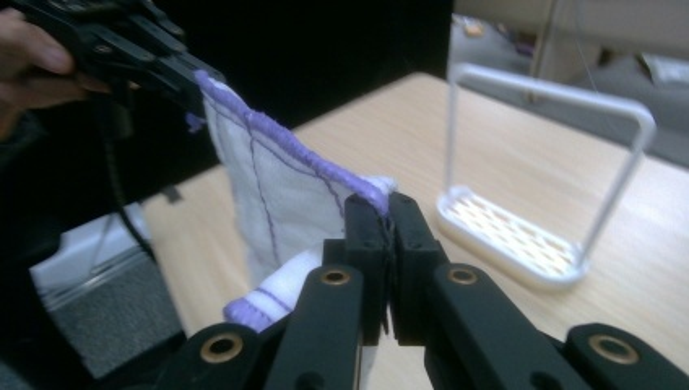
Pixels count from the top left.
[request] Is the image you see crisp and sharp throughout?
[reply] No, the image looks soft and hazy, with the background blurred.
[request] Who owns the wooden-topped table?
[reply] Can't tell from the photo.
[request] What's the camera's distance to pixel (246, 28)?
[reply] 1.146 m.
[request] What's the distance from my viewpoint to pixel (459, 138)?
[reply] 0.587 m.
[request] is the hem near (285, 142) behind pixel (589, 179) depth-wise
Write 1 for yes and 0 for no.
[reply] 0
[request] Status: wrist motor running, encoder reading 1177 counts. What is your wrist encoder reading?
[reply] 1177 counts
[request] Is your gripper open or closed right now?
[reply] Your gripper is closed, with its jaws pinching the cloth.
